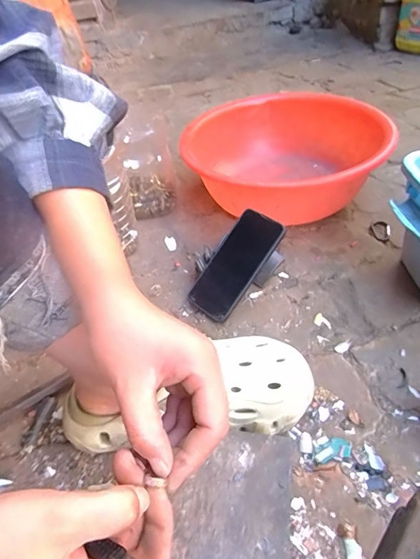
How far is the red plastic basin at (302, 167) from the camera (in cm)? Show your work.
Endpoints: (178, 145), (397, 145)
Physical size ≈ 40.0 cm
Size in the image = 397 - 178 = 219 px
Focal length ≈ 400 px
Depth = focal length * physical size / size in the image = 400 * 40.0 / 219 = 73.1 cm
